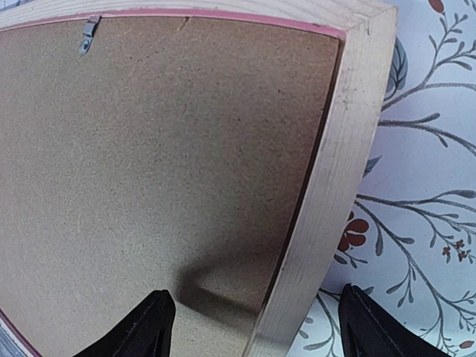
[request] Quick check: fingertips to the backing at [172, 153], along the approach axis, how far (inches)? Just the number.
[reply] 1.1
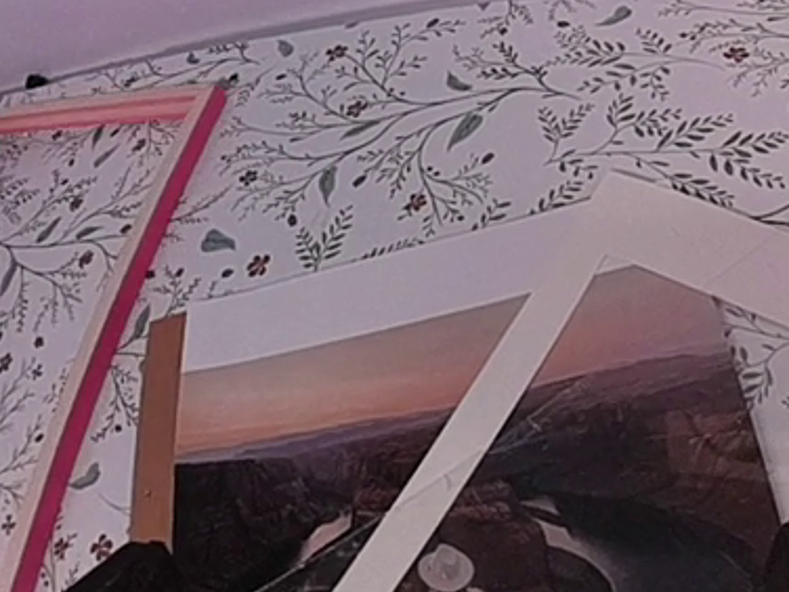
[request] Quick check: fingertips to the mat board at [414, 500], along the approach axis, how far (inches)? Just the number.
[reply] 6.6
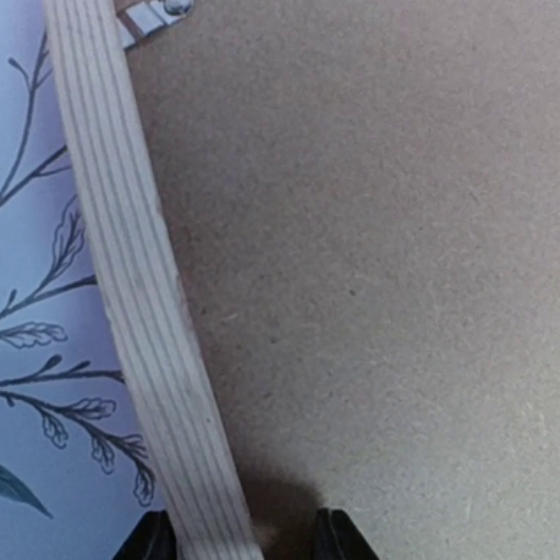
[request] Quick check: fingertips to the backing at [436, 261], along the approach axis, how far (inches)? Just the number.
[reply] 1.3
